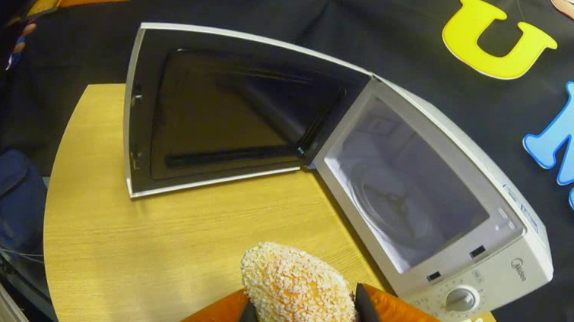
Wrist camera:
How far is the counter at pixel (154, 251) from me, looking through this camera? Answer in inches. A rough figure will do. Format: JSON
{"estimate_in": 9}
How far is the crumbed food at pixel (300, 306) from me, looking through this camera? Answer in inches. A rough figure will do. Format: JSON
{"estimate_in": 4}
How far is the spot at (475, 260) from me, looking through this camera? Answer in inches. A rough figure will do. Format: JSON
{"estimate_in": 7}
